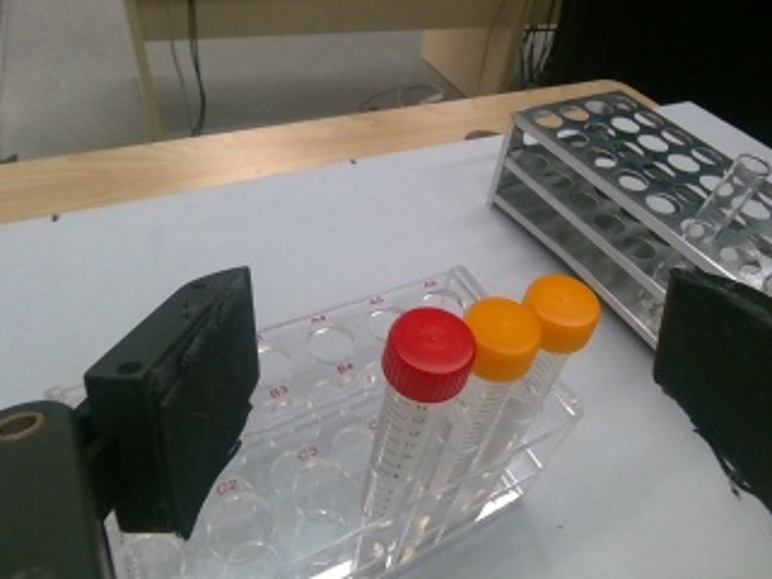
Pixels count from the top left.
Operator: For an observer opposite the camera and looking at it, does the orange cap at column 560, row 297 appear to the left of the red cap at column 430, row 343?
A: no
B: yes
Robot: B
Operator: Which way, right or left, would the orange cap at column 560, row 297 travel in the picture if someone kicked it straight away from the red cap at column 430, row 343?
A: right
B: left
Robot: A
